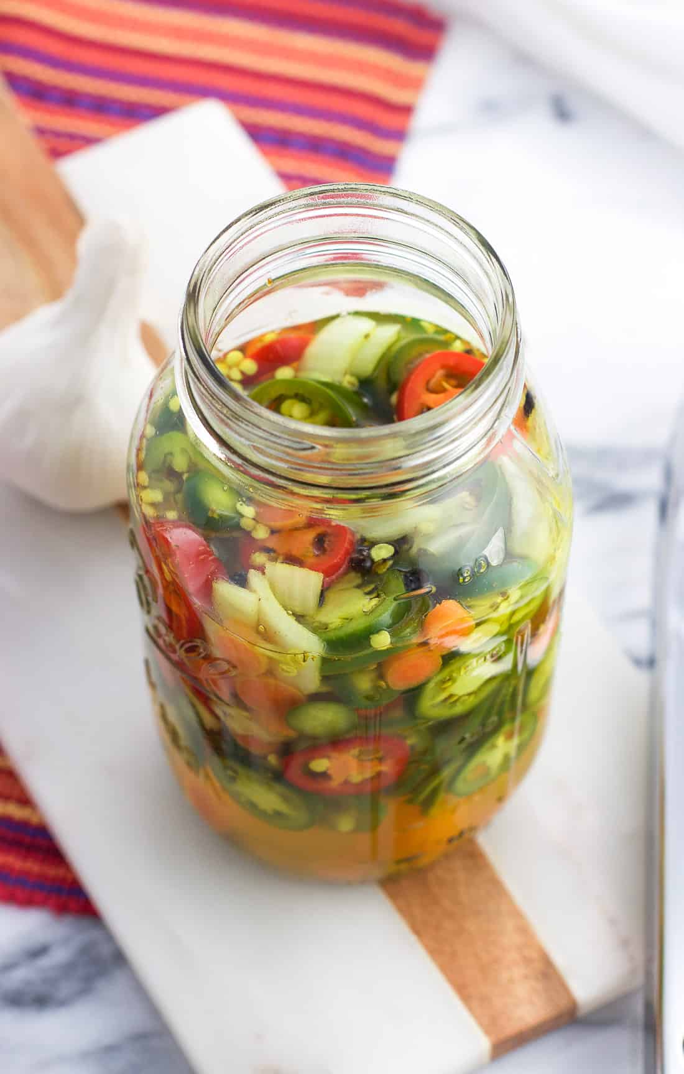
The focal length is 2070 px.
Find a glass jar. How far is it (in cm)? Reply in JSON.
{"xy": [392, 629], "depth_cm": 42.4}
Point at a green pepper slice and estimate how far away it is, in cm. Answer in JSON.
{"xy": [311, 401], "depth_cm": 45.7}
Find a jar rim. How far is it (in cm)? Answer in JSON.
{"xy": [344, 444], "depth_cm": 40.1}
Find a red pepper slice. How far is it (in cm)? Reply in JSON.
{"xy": [348, 765], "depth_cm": 45.9}
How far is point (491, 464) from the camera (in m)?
0.438
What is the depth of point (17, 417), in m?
0.555
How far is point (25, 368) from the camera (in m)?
0.553
